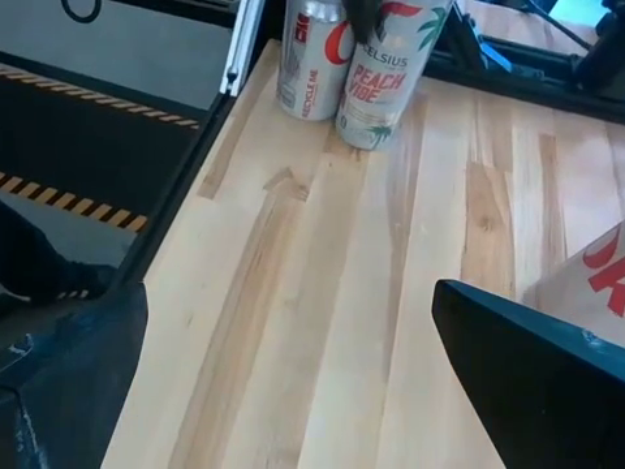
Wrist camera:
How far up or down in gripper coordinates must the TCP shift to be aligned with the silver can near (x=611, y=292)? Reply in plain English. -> It's 6.2 centimetres down.
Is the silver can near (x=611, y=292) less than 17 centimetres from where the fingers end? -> No
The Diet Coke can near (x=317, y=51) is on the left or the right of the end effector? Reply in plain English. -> Looks like right.
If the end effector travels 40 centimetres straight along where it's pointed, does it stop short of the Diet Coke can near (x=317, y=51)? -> No
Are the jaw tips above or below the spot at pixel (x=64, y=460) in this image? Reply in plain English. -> In the image, the jaw tips are above the spot at pixel (x=64, y=460).
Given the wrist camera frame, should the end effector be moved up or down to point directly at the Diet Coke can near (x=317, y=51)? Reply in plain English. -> Up, in the image.
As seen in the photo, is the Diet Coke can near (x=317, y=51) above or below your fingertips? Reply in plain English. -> In the photo, the Diet Coke can near (x=317, y=51) is above the fingertips.
